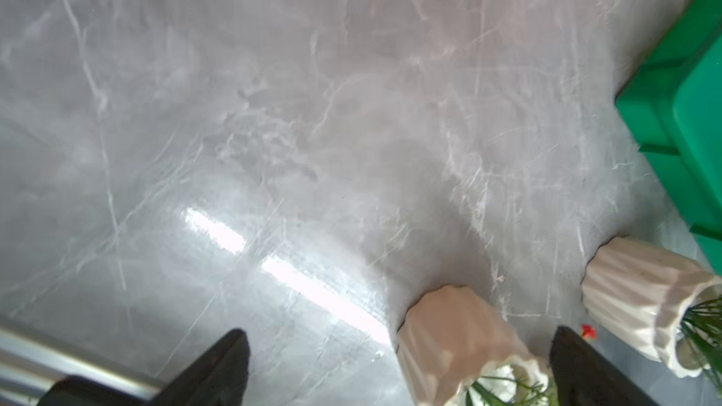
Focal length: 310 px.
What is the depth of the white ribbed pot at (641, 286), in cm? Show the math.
Actual size ≈ 8.5 cm
Opposite edges: (629, 344), (680, 255)
Apparent size = √((680 - 629)² + (344 - 255)²) = 103 px
Depth = focal length · actual size / apparent size = 310 · 8.5 / 103 = 25.6 cm
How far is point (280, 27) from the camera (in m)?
0.20
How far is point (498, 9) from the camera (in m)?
0.24
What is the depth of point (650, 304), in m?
0.26
